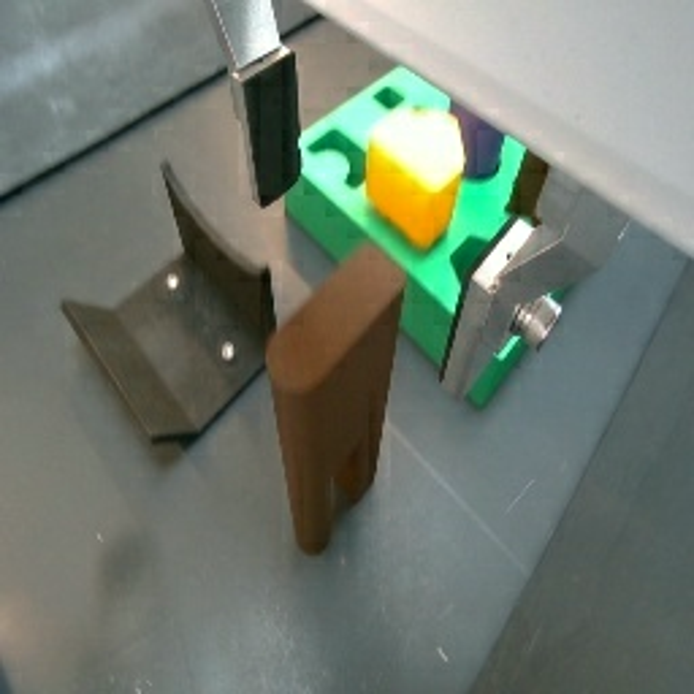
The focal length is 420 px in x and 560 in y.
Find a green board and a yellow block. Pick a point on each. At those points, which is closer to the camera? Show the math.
Green board: pixel (329, 201), depth ≈ 34.5 cm
Yellow block: pixel (416, 158), depth ≈ 28.4 cm
Depths: 28.4 < 34.5
Answer: yellow block
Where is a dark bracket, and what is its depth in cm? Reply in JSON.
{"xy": [193, 337], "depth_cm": 33.1}
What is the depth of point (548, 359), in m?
0.336
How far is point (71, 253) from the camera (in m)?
0.378
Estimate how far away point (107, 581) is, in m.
0.257
